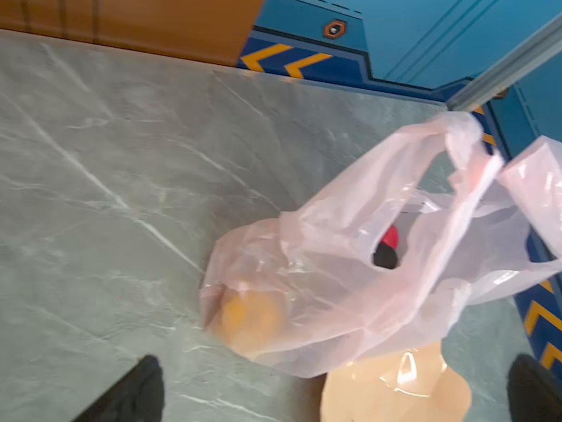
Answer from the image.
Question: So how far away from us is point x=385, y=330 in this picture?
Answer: I'd estimate 10.4 inches.

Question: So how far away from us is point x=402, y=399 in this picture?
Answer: I'd estimate 19.8 inches.

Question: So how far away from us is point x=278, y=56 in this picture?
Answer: I'd estimate 24.5 inches.

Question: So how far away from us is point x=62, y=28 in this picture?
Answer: I'd estimate 20.3 inches.

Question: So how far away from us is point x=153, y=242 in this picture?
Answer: I'd estimate 18.8 inches.

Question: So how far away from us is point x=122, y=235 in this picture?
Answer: I'd estimate 18.4 inches.

